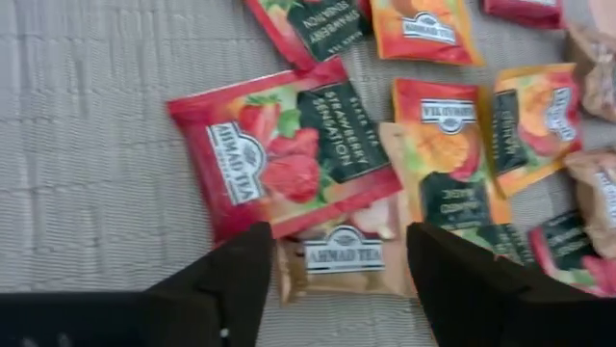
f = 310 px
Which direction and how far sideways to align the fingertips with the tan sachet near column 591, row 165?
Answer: 15.3 cm to the right.
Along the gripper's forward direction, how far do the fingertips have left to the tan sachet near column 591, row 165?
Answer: 7.4 cm.
